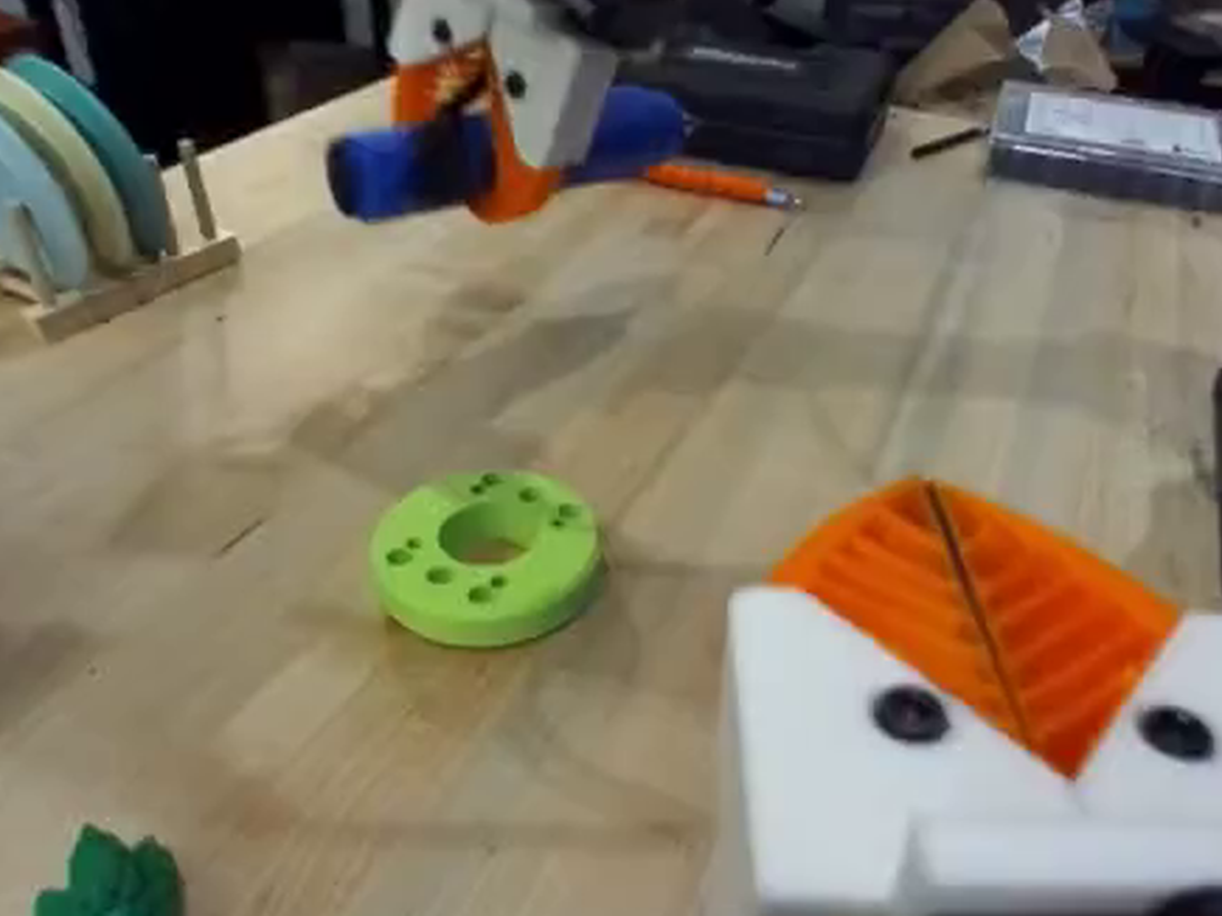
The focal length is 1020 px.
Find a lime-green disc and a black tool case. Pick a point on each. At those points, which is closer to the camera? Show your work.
Lime-green disc: at (484, 546), depth ≈ 41.5 cm
Black tool case: at (785, 105), depth ≈ 76.3 cm
Compare the depths: 41.5 < 76.3
Closer to the camera: lime-green disc
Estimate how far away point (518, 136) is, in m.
0.412
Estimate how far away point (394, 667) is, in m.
0.367
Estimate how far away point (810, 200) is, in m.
0.753
